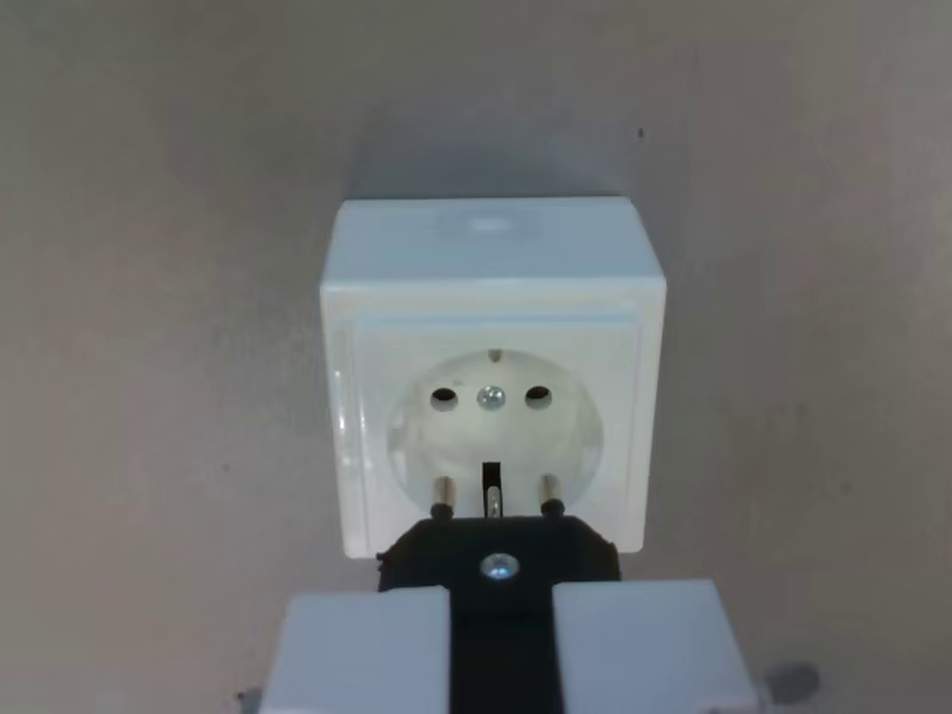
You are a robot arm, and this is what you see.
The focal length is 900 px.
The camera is 19.2 centimeters above the tabletop.
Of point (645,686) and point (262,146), point (262,146) is lower.
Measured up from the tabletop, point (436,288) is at 4.7 centimeters.
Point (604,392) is 4.9 centimeters above the tabletop.
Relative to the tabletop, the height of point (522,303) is 4.9 centimeters.
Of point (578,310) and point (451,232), point (451,232) is lower.
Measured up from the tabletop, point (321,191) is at 0.0 centimeters.
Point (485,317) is 4.9 centimeters above the tabletop.
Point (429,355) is 5.1 centimeters above the tabletop.
